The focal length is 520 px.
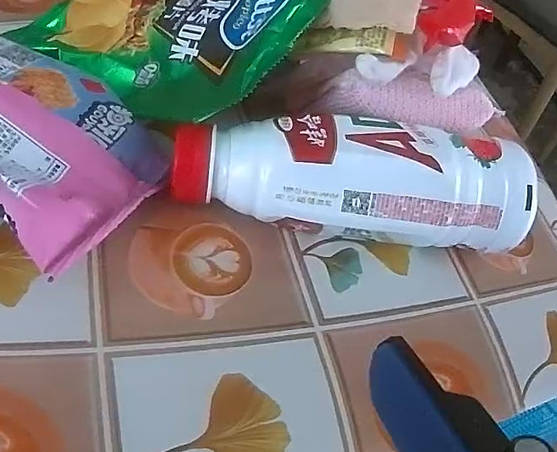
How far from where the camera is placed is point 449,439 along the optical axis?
8.1 cm

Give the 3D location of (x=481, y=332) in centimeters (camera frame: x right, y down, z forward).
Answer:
(11.5, 5.9, 27.3)

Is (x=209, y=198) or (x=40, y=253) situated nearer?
(x=40, y=253)

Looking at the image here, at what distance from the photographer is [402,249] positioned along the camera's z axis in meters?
0.297

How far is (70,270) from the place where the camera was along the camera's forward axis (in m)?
0.237

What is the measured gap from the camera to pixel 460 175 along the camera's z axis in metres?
0.267

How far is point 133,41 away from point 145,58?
0.023m

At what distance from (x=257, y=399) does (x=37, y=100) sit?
0.193m

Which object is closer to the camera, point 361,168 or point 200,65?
point 361,168

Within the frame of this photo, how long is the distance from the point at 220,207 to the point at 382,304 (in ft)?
0.335

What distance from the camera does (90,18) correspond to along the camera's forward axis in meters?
0.348

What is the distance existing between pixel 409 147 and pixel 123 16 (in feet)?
0.744

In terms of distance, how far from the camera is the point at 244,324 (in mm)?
243

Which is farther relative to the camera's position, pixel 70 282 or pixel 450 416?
pixel 70 282

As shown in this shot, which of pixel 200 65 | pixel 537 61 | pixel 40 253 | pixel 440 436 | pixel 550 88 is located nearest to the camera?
pixel 440 436

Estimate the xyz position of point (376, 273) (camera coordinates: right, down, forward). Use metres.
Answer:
(0.054, 0.026, 0.281)

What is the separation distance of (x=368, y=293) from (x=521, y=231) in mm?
98

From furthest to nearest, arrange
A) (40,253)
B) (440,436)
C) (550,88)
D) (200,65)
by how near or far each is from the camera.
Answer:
1. (550,88)
2. (200,65)
3. (40,253)
4. (440,436)

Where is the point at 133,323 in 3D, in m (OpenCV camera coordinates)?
(-0.065, 0.045, 0.229)

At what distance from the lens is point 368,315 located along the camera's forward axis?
262mm

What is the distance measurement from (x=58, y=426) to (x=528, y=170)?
274mm

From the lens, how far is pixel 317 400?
227 millimetres

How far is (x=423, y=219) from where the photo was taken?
0.877 feet
